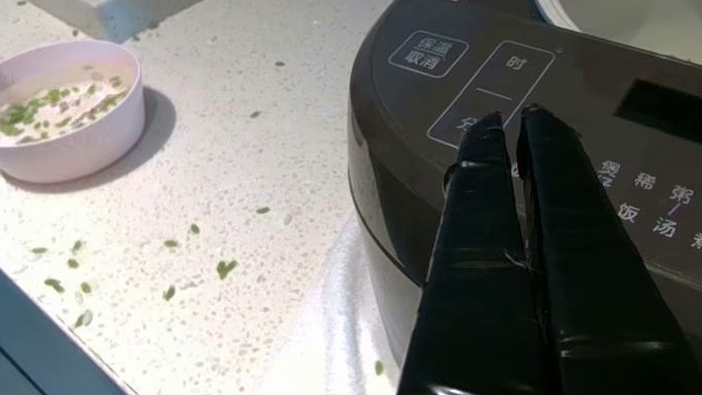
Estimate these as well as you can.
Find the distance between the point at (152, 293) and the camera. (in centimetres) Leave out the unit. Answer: 37.2
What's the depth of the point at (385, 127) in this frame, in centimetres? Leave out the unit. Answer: 17.6
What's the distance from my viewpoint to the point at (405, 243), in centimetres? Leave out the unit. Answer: 17.7
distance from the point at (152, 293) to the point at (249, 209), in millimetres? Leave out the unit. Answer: 68
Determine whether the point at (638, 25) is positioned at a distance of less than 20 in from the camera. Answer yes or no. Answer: yes
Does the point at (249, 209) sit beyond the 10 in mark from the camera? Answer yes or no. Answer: yes
